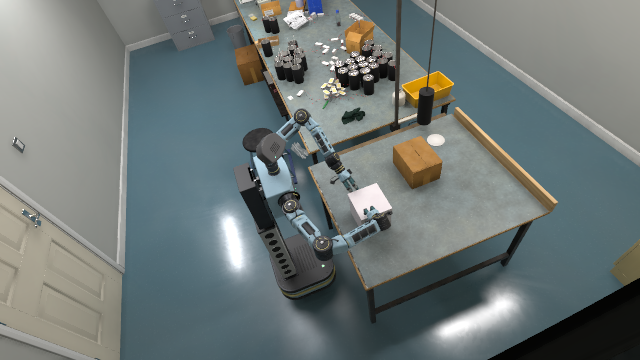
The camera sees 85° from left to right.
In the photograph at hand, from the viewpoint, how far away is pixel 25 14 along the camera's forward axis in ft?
10.06

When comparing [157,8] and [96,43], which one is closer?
[96,43]

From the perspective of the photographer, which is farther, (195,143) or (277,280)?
(195,143)

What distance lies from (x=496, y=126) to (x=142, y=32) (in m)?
5.42

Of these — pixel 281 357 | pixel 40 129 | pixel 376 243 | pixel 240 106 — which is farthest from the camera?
pixel 240 106

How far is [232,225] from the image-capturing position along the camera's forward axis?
3.21 meters

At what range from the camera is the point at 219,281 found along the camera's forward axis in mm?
2867

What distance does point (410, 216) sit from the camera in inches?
82.99

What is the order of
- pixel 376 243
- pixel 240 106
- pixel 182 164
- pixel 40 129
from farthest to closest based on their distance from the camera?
pixel 240 106 > pixel 182 164 > pixel 40 129 > pixel 376 243

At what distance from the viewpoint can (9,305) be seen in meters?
1.85

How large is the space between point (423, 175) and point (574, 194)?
64.44 inches

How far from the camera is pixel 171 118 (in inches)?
173.14

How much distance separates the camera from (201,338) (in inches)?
102.15

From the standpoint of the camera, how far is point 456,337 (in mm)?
2342

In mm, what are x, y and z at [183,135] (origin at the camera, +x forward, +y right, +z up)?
(4146, -1622, 529)

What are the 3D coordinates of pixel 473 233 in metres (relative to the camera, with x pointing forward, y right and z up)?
(1.977, 0.870, -0.303)

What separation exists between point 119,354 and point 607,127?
14.623 feet

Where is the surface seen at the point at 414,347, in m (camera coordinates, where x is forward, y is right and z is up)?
(2.342, 0.634, -1.125)

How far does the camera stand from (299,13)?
3.86m

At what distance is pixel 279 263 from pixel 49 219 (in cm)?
160.1

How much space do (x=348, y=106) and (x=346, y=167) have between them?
2.163ft

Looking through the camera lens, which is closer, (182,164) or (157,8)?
(182,164)

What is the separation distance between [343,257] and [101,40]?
14.486 ft
